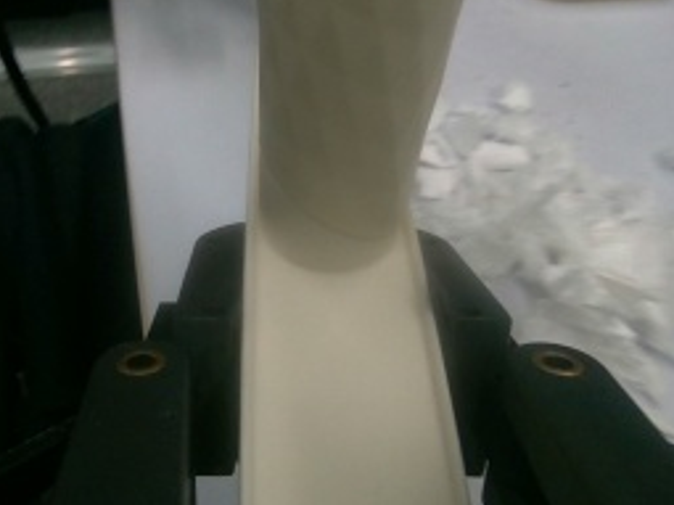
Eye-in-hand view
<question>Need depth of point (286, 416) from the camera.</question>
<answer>Close to 0.075 metres.</answer>
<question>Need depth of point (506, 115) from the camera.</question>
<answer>Close to 0.288 metres.</answer>
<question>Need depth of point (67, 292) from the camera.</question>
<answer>Close to 0.248 metres.</answer>
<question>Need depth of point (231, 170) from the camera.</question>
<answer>Close to 0.242 metres.</answer>
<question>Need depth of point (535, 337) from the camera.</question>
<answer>Close to 0.217 metres.</answer>
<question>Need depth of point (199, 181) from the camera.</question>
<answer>Close to 0.236 metres.</answer>
